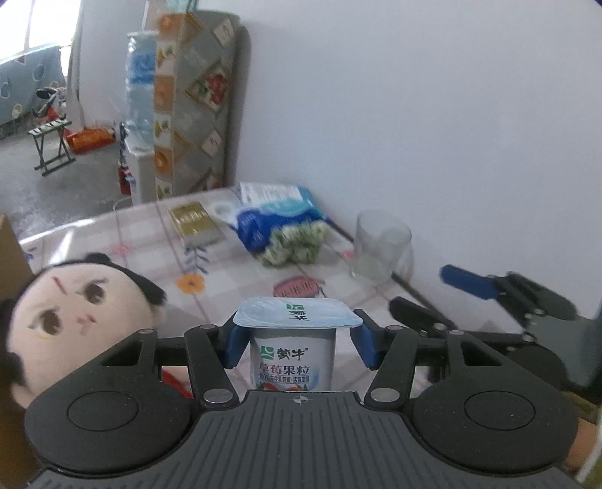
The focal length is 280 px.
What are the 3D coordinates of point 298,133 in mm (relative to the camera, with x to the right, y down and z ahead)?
(-10, -224, 523)

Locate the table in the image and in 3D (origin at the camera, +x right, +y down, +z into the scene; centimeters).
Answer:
(124,233), at (-26.9, -2.2, 36.5)

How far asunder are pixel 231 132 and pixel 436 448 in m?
0.816

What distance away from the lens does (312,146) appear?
1.641ft

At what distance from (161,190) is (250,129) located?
314 mm

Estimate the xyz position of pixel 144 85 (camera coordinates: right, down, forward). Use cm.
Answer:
(-49.4, -50.5, 66.9)

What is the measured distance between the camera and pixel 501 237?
0.908ft

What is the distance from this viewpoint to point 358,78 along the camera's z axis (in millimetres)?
376

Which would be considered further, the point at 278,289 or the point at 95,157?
the point at 95,157

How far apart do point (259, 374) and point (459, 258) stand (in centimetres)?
31.6

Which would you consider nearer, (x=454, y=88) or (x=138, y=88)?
(x=454, y=88)

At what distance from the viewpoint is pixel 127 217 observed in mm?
394

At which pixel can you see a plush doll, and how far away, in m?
(75,312), 0.148 m

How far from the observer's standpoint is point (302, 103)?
19.29 inches

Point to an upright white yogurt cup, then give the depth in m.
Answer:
(295, 357), 0.110 m

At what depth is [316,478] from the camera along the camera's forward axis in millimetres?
37

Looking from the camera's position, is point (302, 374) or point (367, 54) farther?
point (367, 54)

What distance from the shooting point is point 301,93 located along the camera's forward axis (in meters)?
0.484

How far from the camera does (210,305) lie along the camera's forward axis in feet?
1.003

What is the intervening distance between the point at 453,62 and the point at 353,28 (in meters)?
0.184
